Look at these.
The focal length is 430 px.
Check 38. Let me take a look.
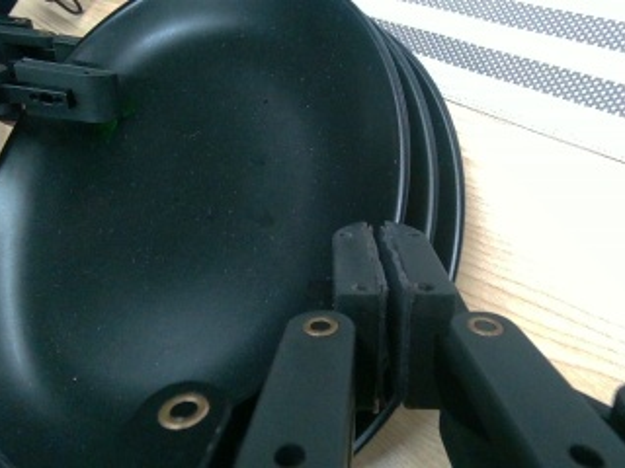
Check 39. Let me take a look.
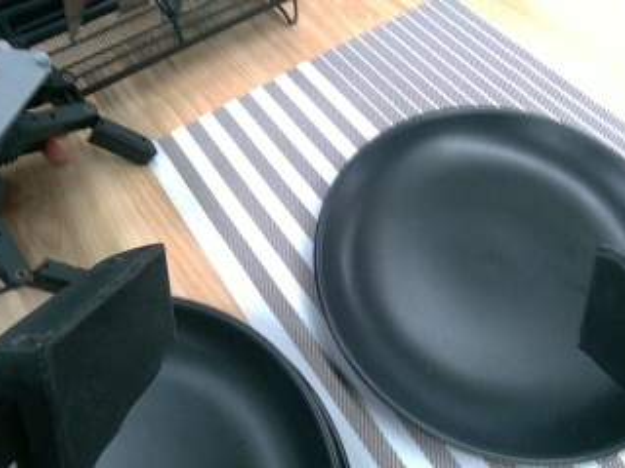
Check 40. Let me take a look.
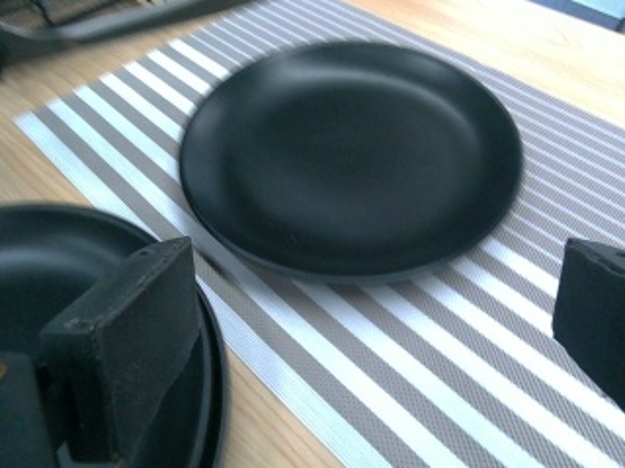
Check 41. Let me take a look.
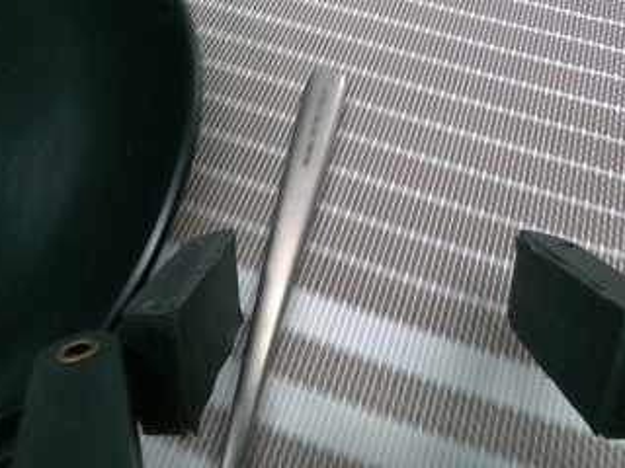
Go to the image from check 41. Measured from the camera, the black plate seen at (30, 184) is 11.9 cm away.
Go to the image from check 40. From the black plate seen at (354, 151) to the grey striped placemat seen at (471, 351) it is 14.7 cm.
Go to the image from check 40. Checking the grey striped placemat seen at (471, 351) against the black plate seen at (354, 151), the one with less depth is the grey striped placemat.
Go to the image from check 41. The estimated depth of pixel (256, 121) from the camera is 13.4 cm.
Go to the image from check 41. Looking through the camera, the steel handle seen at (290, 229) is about 11.6 cm away.
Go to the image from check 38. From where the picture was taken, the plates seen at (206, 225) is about 19.0 cm away.
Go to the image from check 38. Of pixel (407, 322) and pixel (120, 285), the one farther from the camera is pixel (120, 285).
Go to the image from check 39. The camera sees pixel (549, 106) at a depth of 31.0 cm.
